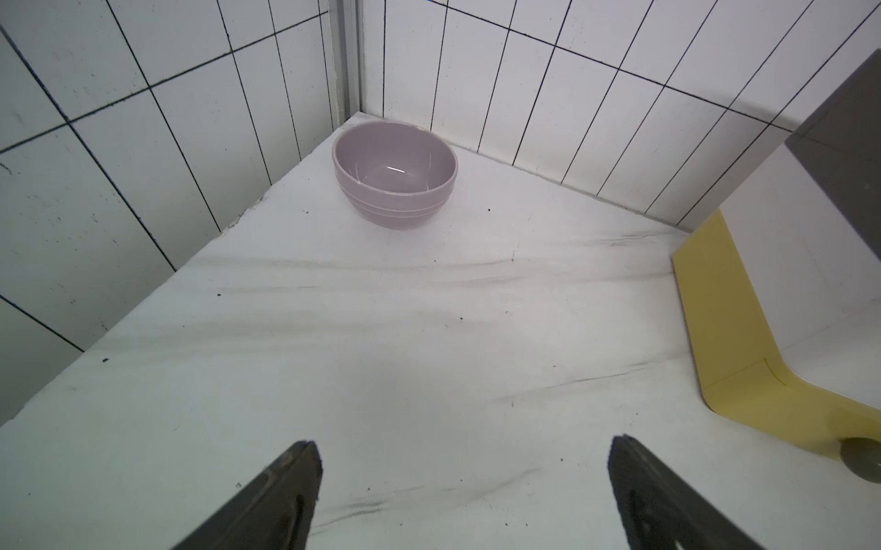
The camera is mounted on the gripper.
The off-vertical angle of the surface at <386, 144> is 27 deg.
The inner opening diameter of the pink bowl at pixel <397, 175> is 105 millimeters.
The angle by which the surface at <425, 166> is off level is 66 deg.
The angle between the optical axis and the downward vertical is 40 deg.
